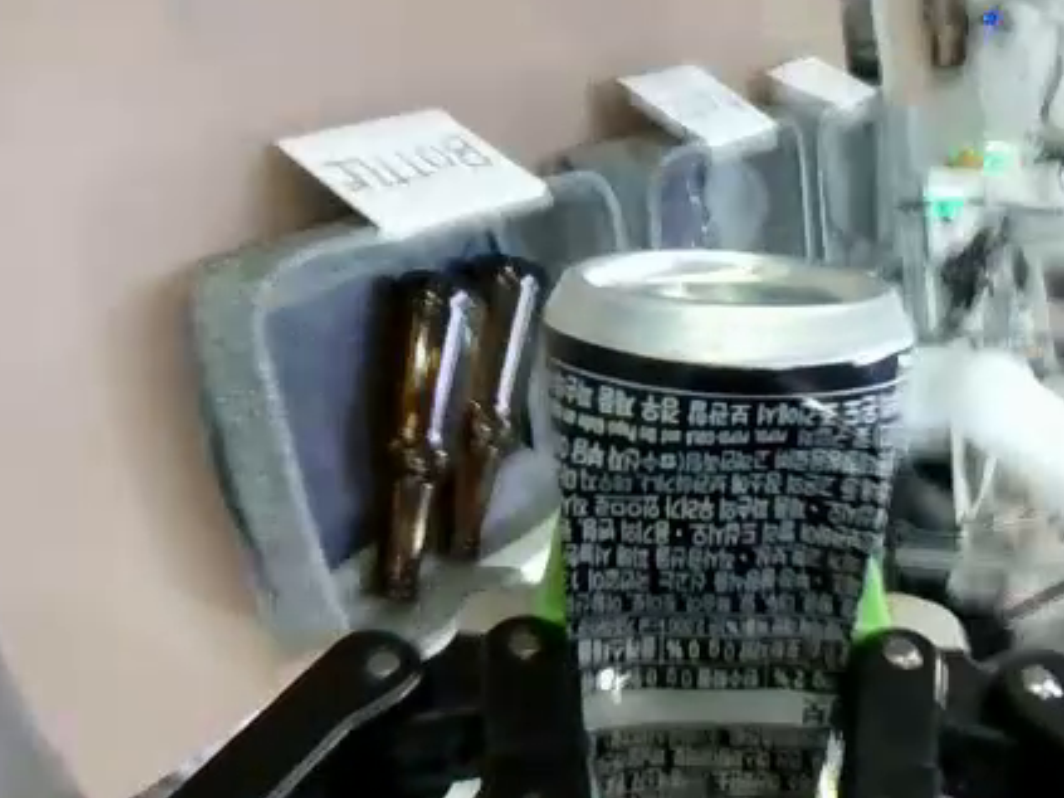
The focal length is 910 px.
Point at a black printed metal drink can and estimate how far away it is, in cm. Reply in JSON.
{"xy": [723, 383], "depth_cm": 10.2}
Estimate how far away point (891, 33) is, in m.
2.00
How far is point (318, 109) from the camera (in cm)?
50.3
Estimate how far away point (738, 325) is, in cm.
10.3
